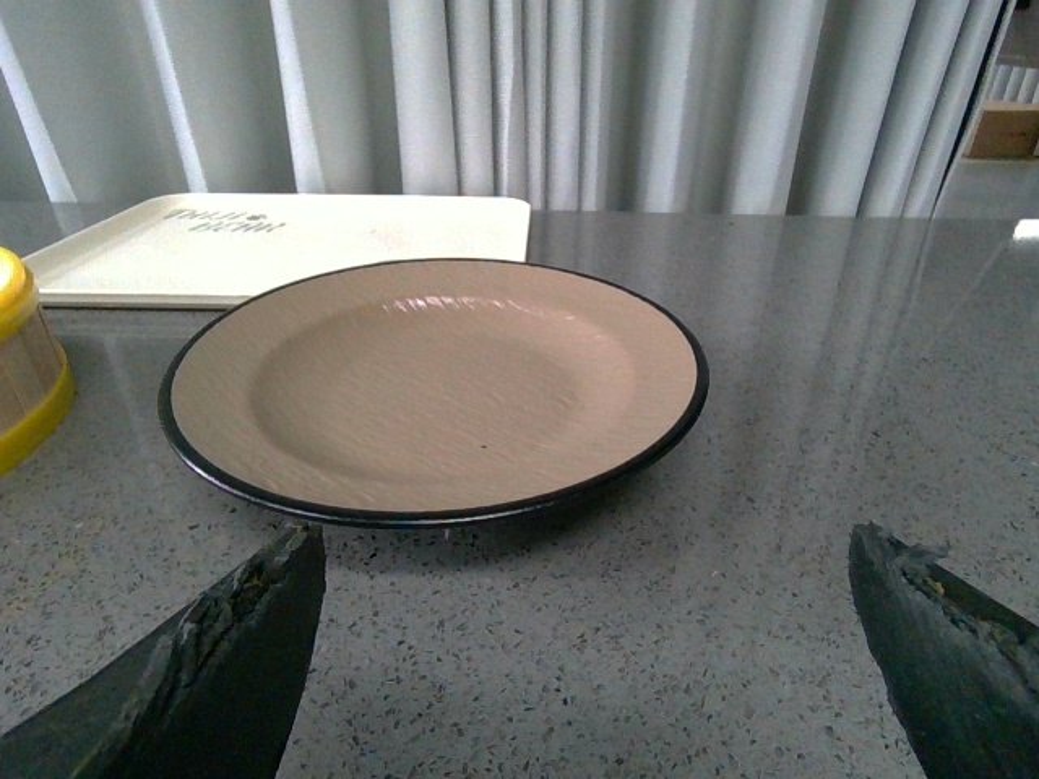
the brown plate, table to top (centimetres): 5.2
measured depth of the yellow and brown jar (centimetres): 30.6
